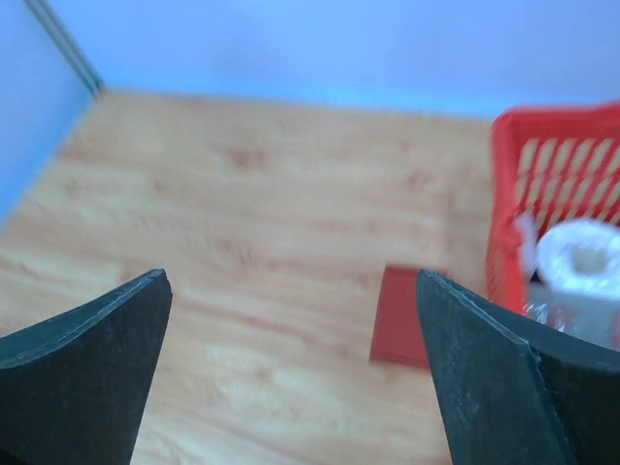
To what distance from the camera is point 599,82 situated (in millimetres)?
645

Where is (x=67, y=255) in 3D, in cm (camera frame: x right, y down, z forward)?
(-41.9, 4.0, 70.3)

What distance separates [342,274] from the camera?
60.7cm

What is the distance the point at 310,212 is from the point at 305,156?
12.0 centimetres

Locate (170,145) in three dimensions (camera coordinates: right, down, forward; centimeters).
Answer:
(-27.4, -17.1, 80.7)

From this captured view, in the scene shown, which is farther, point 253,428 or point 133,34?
point 133,34

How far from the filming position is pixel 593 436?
0.210ft

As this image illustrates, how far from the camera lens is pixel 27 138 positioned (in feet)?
2.773

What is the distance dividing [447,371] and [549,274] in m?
0.392

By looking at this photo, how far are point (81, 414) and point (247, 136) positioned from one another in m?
0.736

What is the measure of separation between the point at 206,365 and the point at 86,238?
33.9 centimetres

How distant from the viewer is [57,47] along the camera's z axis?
0.876 m

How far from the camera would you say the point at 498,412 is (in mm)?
91

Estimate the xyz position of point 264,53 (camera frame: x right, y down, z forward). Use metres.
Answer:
(-0.086, -0.334, 0.773)

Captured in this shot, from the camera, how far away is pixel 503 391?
0.089m

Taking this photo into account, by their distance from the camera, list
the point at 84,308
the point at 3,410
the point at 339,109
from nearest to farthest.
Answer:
the point at 3,410, the point at 84,308, the point at 339,109

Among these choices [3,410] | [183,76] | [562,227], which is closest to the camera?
[3,410]

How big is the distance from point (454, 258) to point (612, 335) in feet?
0.734

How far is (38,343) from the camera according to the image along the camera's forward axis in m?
0.081

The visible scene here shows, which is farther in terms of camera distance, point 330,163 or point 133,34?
point 133,34

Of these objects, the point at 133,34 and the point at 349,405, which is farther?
the point at 133,34

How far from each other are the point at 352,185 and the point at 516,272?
38.9 centimetres

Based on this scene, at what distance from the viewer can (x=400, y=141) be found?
72.1 centimetres
